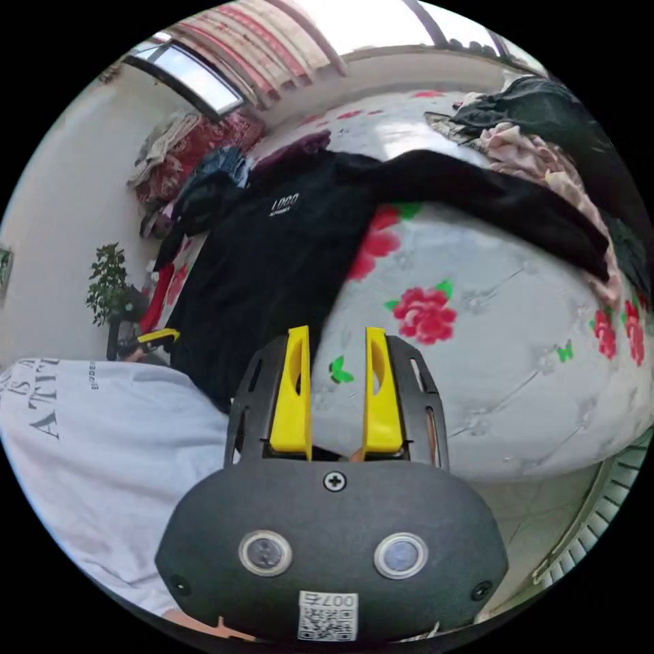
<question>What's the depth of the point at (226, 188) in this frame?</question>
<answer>The distance between the lens and the point at (226, 188) is 53.6 centimetres.</answer>
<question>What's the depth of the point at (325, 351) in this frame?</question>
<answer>The distance between the lens and the point at (325, 351) is 26.2 centimetres.</answer>
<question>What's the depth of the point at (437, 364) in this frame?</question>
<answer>The distance between the lens and the point at (437, 364) is 19.7 centimetres.</answer>
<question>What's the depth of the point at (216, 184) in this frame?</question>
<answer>The distance between the lens and the point at (216, 184) is 50.0 centimetres.</answer>
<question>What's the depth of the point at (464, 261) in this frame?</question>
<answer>The distance between the lens and the point at (464, 261) is 21.2 centimetres.</answer>
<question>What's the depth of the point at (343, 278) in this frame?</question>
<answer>The distance between the lens and the point at (343, 278) is 27.9 centimetres.</answer>
